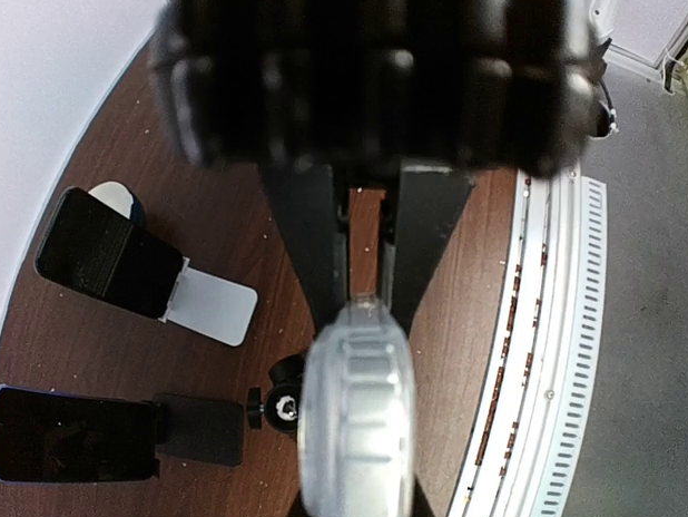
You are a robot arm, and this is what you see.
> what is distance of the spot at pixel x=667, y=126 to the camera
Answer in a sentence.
The depth of the spot at pixel x=667, y=126 is 42.3cm.
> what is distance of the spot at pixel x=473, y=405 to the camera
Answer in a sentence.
The depth of the spot at pixel x=473, y=405 is 34.5cm.
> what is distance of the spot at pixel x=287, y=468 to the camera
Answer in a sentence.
The depth of the spot at pixel x=287, y=468 is 34.2cm.
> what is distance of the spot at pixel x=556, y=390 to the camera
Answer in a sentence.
The depth of the spot at pixel x=556, y=390 is 33.6cm.
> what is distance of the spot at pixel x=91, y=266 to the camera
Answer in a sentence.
The depth of the spot at pixel x=91, y=266 is 24.7cm.
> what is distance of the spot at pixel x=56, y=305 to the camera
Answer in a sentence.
The depth of the spot at pixel x=56, y=305 is 43.1cm.
